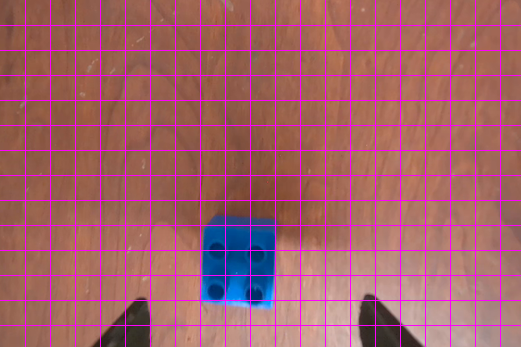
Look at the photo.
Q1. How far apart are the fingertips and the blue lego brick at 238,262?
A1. 2.5cm.

